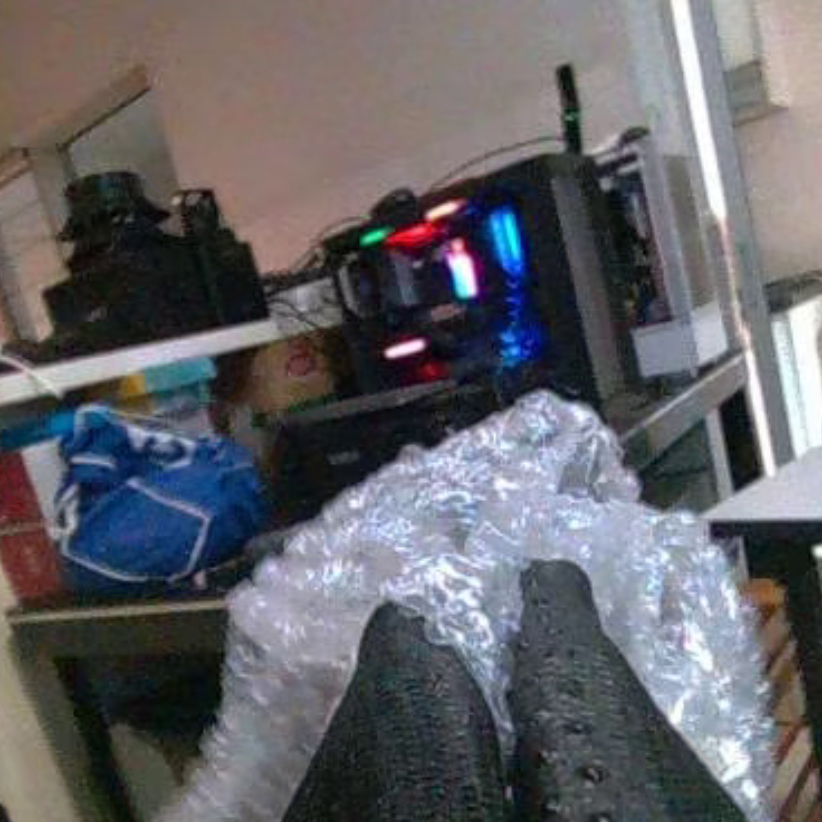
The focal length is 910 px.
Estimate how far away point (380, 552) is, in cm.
11.1
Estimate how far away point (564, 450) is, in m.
0.127
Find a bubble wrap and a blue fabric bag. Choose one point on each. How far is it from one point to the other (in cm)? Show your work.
Bubble wrap: at (436, 534), depth ~ 10.9 cm
Blue fabric bag: at (159, 503), depth ~ 108.3 cm
Offset in the image plane ~ 29.9 cm
Depth offset = 108.3 - 10.9 = 97.4 cm
Total distance = sqrt(offset in the image plane**2 + depth offset**2) = sqrt(29.9**2 + 97.4**2) = 101.9 cm
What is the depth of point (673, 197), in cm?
153.0
